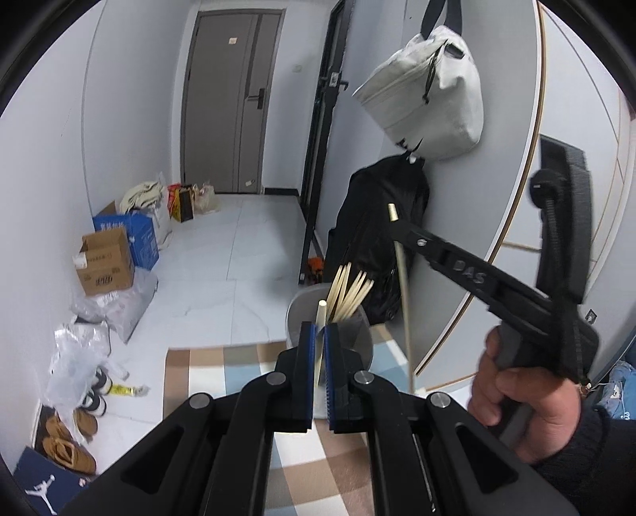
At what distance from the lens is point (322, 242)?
4.872 feet

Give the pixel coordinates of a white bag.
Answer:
[429, 91]

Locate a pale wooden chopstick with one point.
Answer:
(320, 318)

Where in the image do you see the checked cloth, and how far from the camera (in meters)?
[239, 365], 0.391 meters

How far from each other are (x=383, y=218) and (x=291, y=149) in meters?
2.083

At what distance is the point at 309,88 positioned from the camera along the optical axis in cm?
184.0

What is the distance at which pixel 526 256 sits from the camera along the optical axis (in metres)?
0.396

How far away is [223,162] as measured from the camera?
7.063 feet

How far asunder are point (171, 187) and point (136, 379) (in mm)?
1458

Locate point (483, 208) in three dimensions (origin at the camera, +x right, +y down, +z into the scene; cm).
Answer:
(29.4, -11.1, 35.2)

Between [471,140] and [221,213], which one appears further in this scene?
[221,213]

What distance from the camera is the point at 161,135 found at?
1564 mm

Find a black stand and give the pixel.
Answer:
[566, 238]

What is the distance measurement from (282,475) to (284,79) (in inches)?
101.11

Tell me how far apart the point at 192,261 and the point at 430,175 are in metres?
1.292

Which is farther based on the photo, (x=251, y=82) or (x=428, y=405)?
(x=251, y=82)

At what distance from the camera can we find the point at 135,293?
0.871m

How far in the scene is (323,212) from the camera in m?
1.451

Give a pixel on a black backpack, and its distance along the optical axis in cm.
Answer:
[382,222], 47.5 cm

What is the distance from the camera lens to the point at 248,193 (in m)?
2.393

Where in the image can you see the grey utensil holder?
(296, 322)

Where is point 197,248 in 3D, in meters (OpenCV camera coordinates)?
(-0.762, -0.145, 1.423)

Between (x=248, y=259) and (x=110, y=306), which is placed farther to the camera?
(x=248, y=259)
